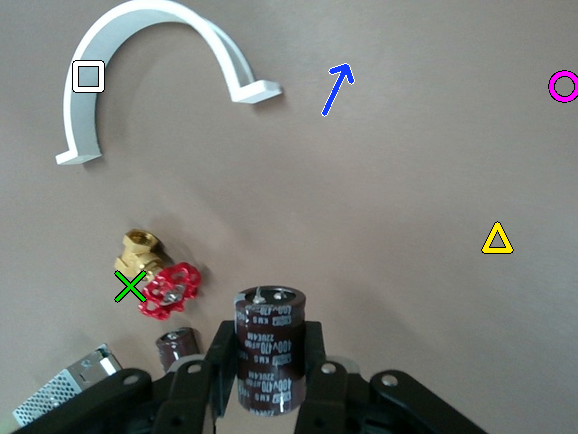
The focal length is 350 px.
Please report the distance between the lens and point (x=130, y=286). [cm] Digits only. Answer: 32.3
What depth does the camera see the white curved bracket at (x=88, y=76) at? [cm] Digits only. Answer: 28.0
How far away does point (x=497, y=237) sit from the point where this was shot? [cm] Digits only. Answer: 21.8
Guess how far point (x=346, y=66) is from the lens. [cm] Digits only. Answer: 22.8
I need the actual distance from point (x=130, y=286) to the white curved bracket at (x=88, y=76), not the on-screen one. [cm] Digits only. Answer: 18.3
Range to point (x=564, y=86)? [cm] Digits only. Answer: 19.4
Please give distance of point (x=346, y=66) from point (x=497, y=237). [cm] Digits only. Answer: 14.5
